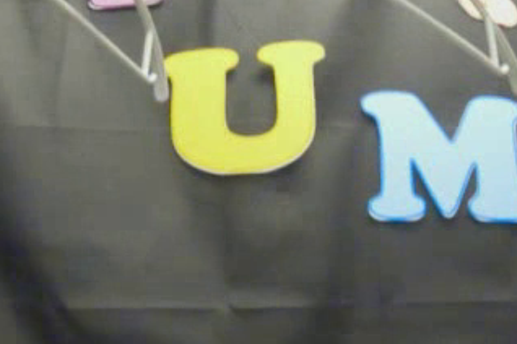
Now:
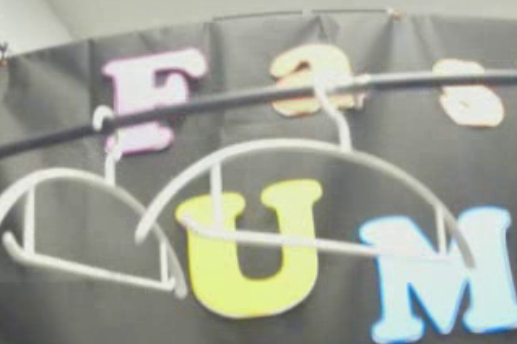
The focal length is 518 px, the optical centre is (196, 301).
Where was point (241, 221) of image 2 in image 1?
[233, 76]
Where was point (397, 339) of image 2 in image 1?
[396, 217]
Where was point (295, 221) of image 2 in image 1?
[293, 79]
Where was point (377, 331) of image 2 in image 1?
[375, 206]
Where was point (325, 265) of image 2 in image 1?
[323, 127]
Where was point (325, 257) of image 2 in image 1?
[324, 118]
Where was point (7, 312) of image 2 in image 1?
out of view
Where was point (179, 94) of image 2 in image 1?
out of view
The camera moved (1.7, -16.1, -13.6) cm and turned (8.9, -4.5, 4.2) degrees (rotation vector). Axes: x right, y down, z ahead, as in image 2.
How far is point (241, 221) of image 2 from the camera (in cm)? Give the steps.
In image 1: (233, 76)
Lens distortion: too large to triangulate
Estimated depth ≈ 116.6 cm
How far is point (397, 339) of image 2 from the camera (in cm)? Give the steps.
In image 1: (396, 217)
Lens distortion: too large to triangulate
Estimated depth ≈ 104.4 cm
